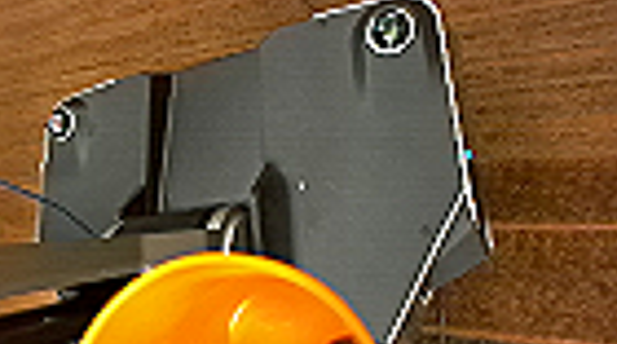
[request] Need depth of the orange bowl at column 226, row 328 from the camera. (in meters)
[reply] I'd estimate 0.158 meters.
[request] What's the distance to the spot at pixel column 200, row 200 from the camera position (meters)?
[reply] I'd estimate 0.558 meters.
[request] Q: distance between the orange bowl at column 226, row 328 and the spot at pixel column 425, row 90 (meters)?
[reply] Estimated: 0.363 meters.
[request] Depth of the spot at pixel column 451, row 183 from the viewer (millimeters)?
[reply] That's 414 millimeters.
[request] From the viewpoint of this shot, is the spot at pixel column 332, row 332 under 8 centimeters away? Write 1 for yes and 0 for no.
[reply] 0
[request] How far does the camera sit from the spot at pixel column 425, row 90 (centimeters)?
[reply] 44.5 centimeters.
